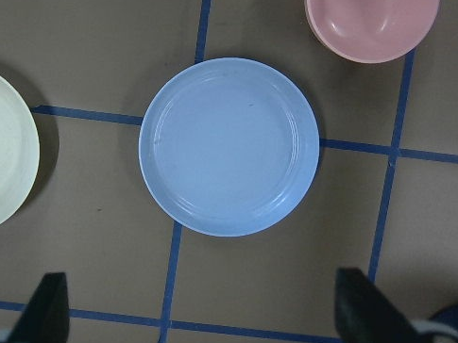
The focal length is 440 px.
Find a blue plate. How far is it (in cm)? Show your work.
Position in the image: (230, 138)
Opposite edges: (139, 147), (318, 147)
Size in pixels = 318 − 139 = 179 px
Physical size ≈ 20.1 cm
Distance = focal length × physical size ÷ size in pixels = 440 × 20.1 ÷ 179 = 49.4 cm
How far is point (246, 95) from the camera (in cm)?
50.1
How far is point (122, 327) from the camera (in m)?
0.53
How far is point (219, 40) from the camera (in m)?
0.50
